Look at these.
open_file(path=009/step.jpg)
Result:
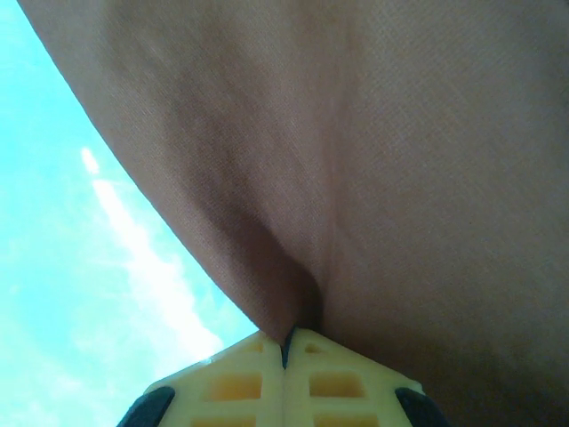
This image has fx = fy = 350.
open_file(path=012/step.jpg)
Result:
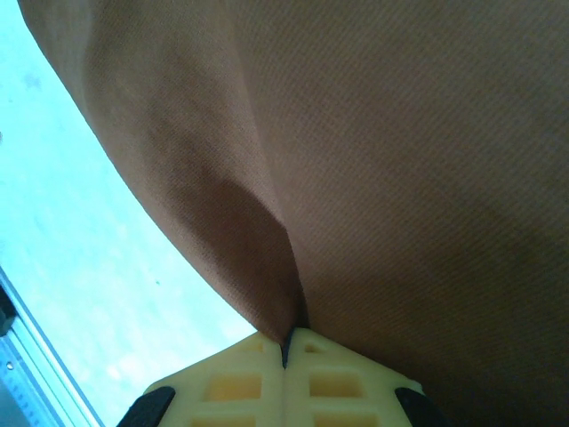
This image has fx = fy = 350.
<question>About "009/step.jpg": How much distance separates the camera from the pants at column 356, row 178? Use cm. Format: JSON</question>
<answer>{"result_cm": 12}</answer>
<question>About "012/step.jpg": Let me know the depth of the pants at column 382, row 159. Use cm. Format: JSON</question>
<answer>{"result_cm": 8}</answer>
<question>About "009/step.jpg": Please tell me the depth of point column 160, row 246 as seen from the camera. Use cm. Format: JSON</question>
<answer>{"result_cm": 16}</answer>
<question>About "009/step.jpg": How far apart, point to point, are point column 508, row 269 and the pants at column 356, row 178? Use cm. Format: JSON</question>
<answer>{"result_cm": 6}</answer>
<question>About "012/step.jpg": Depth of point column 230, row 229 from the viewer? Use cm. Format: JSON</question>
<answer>{"result_cm": 10}</answer>
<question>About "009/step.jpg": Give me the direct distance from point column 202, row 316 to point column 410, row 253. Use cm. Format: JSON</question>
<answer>{"result_cm": 10}</answer>
